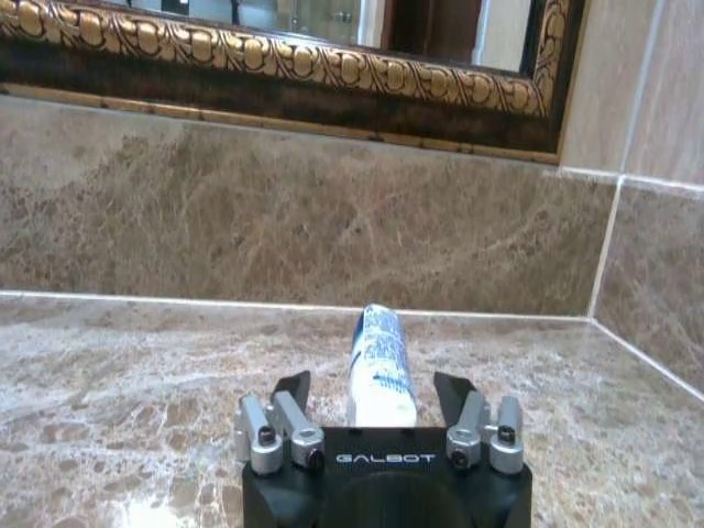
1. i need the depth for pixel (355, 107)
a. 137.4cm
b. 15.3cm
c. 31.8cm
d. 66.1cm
c.
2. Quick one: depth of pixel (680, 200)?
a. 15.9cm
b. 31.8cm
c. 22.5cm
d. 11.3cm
b.
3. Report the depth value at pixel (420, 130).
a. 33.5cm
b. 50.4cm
a.
